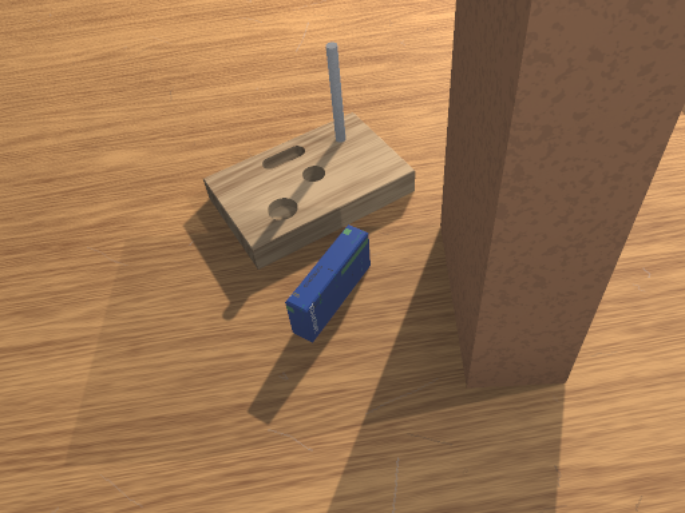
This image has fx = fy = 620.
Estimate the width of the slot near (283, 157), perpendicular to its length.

11 millimetres.

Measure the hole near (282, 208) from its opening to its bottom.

6 millimetres.

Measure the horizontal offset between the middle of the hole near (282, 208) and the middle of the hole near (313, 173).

32 millimetres.

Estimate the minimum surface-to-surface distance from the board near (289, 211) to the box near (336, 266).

22 millimetres.

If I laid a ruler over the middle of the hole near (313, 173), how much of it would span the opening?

14 millimetres.

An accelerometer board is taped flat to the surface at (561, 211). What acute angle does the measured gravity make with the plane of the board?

0 deg.

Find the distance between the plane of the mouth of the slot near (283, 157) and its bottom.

6 millimetres.

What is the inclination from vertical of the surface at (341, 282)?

0 deg.

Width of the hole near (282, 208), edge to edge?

17 millimetres.

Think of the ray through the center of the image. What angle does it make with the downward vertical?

40 deg.

